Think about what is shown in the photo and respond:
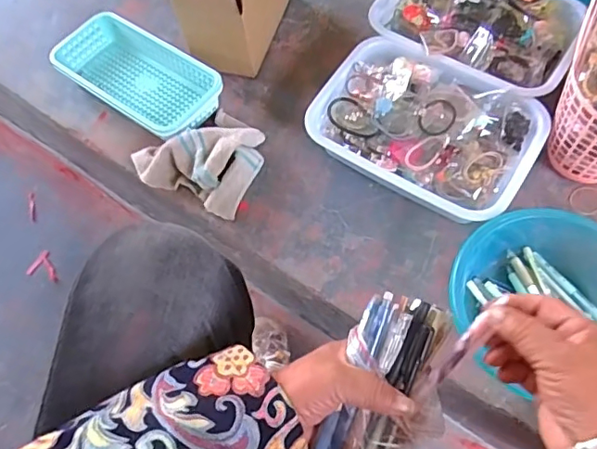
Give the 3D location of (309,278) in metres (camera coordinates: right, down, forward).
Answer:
(0.014, 0.072, 0.718)

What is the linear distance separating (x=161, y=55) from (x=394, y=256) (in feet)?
1.590

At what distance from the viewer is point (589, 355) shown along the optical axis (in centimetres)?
33.0

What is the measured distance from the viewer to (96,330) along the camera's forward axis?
0.399m

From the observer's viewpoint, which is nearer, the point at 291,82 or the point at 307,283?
the point at 307,283

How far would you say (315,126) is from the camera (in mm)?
746

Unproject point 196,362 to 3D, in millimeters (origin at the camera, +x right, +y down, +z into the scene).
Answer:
(-75, 101, 397)

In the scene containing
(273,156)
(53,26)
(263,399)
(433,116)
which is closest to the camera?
(263,399)

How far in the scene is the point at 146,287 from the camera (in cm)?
40.7

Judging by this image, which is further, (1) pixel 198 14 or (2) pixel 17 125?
(2) pixel 17 125

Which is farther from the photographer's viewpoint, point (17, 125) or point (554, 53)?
point (17, 125)

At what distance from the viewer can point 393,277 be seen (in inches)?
27.79

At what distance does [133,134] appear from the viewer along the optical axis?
0.821 m

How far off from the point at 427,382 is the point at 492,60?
1.734ft

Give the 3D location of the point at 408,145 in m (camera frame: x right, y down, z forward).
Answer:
(0.144, -0.104, 0.705)

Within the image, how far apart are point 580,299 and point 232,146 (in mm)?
482

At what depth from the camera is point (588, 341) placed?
34.1 cm

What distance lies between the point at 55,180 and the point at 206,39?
1.398 ft

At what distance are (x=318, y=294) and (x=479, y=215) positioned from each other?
22.6 cm

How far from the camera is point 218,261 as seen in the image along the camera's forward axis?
46.8 cm

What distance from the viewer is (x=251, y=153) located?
759mm

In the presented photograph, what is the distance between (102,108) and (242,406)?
0.622 metres

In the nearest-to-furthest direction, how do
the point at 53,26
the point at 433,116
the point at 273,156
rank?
the point at 433,116 → the point at 273,156 → the point at 53,26
